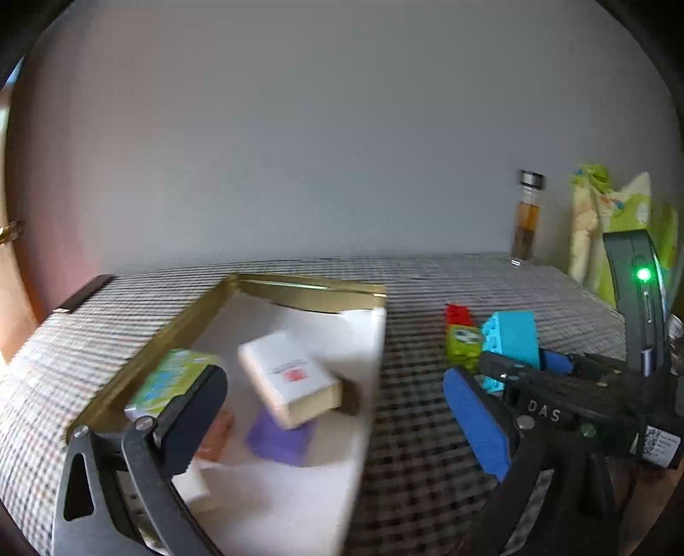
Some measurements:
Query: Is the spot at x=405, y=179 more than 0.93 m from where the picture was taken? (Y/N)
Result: N
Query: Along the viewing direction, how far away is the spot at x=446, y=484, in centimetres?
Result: 13.1 cm
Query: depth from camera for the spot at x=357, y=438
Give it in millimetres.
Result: 168 mm
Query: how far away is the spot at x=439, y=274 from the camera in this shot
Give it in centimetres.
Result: 43.3 cm
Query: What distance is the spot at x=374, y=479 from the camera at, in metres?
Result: 0.143 m
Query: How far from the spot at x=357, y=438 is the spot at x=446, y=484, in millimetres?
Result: 76 mm
